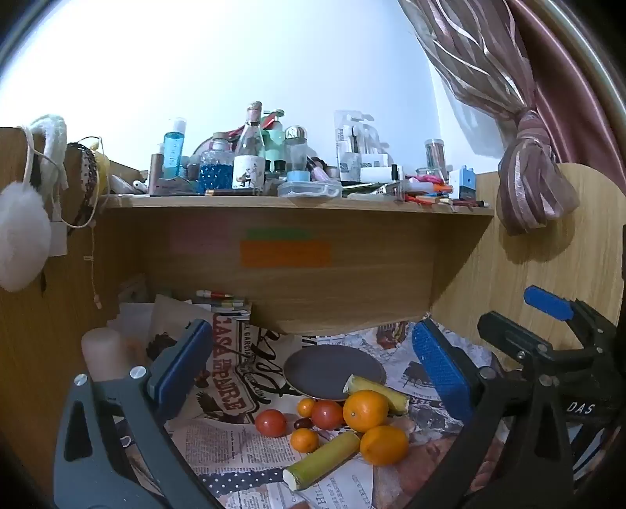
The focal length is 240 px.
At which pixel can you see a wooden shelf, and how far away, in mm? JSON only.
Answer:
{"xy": [297, 203], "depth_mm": 331}

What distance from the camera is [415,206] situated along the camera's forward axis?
1.198ft

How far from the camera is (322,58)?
51.6cm

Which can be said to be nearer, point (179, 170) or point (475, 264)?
point (179, 170)

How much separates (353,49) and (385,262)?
0.645 m

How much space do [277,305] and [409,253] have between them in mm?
373

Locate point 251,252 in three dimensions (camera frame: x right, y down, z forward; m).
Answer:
(-0.142, 0.000, 0.542)

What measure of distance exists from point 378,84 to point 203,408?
87.3 cm

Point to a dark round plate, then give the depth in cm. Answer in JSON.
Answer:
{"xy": [333, 370], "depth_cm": 45.3}

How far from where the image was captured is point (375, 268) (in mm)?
604

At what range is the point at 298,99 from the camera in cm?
52.6

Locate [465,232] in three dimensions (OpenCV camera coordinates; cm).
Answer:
(37.2, -4.9, 50.1)

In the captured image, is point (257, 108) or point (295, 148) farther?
point (295, 148)

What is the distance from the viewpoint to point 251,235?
1.763ft

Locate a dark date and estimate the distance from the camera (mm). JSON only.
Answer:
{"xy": [302, 423], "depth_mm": 295}

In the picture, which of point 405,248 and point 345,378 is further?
point 405,248

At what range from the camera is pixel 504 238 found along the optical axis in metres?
0.378

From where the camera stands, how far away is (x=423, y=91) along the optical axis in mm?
582

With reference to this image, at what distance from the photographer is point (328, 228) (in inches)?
22.38

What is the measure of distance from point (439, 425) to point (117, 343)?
20.06 inches

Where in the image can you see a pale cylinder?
(104, 352)
